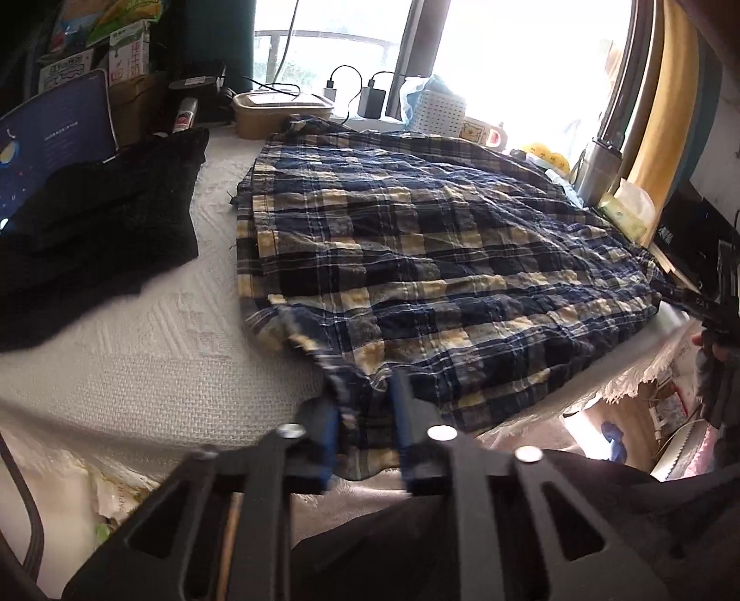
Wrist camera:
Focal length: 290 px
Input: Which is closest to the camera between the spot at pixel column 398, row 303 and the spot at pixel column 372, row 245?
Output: It's the spot at pixel column 398, row 303.
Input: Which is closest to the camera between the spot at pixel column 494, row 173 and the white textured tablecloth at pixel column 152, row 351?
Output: It's the white textured tablecloth at pixel column 152, row 351.
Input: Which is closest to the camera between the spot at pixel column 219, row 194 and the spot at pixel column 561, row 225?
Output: It's the spot at pixel column 219, row 194.
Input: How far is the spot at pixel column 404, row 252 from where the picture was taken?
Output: 0.165 metres.
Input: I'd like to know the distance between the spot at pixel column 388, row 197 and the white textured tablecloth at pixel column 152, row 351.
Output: About 0.172 metres.
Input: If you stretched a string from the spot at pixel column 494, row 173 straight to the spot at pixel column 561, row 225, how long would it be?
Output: Looks like 0.148 metres.
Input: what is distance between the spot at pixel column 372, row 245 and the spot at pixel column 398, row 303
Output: 0.044 metres or so.
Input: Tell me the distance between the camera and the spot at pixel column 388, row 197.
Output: Close to 0.188 metres.
